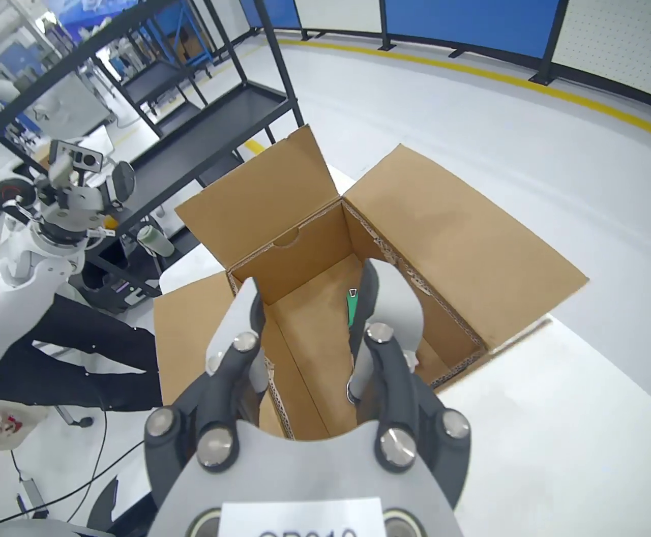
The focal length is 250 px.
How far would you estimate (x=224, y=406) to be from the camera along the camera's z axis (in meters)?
0.065

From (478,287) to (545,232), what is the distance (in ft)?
4.118

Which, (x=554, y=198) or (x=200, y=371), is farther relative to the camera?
(x=554, y=198)

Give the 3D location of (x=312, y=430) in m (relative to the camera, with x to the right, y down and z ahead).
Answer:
(-0.012, 0.229, 0.334)

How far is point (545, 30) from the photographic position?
4.619ft

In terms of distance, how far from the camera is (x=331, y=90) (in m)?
2.253

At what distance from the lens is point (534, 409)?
32.6 centimetres

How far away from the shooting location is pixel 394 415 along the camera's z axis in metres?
0.063

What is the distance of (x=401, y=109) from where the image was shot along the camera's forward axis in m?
1.846

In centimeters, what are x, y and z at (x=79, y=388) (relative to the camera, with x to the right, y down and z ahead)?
(-66.7, 34.2, 63.2)

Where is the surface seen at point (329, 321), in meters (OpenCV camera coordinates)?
(0.015, 0.111, 0.472)

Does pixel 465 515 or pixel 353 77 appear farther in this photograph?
pixel 353 77

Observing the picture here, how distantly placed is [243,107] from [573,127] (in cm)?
191.1

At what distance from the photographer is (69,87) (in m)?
2.030

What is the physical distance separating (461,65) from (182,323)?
276.6 centimetres

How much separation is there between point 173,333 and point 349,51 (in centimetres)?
337.9

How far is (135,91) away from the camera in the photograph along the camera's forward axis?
1277 mm

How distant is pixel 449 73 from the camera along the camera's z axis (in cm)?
193.2

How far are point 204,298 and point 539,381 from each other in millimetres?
512

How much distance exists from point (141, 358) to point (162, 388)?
807 millimetres

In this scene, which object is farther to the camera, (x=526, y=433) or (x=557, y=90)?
(x=557, y=90)

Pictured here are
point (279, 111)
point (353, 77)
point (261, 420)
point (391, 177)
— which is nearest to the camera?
point (261, 420)

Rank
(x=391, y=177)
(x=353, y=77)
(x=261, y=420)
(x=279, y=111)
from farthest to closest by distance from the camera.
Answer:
1. (x=353, y=77)
2. (x=279, y=111)
3. (x=391, y=177)
4. (x=261, y=420)
